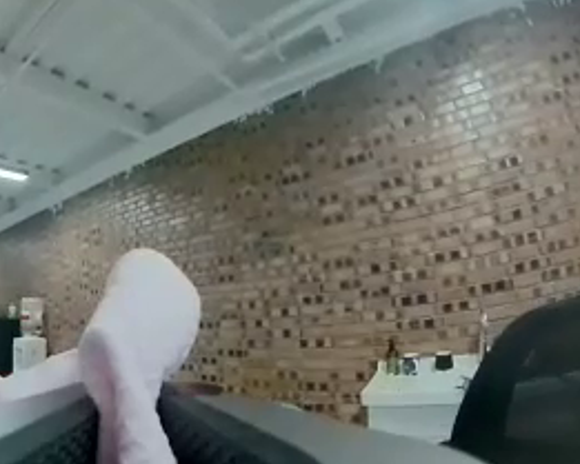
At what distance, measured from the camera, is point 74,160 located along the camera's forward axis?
3172 millimetres

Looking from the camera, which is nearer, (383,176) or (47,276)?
(383,176)

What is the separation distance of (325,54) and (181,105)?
137.2 cm

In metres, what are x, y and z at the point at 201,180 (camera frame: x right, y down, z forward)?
(-0.636, -0.380, 2.411)

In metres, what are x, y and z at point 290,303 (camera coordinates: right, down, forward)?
(0.010, 0.417, 2.046)

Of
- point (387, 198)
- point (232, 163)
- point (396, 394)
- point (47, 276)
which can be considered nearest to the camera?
point (396, 394)

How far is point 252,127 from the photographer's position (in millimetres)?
2289

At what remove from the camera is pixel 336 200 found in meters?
2.02

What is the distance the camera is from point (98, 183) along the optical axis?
9.593ft

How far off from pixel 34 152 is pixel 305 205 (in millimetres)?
2940

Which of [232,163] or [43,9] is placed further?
[232,163]

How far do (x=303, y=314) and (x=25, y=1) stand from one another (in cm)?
247.5

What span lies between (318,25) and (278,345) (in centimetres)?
186.0

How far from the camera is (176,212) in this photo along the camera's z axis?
247.4 cm

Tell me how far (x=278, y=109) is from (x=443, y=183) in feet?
3.59

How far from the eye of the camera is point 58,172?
130.56 inches

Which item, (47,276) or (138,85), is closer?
(138,85)

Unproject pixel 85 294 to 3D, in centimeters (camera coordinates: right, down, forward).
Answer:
(-192.0, 65.5, 279.9)

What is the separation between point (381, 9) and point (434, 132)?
32.47 inches

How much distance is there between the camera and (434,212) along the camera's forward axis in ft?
5.96

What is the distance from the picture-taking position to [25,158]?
2.87 meters

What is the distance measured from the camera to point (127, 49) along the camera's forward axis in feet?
6.32

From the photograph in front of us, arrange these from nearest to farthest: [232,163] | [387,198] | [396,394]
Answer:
1. [396,394]
2. [387,198]
3. [232,163]
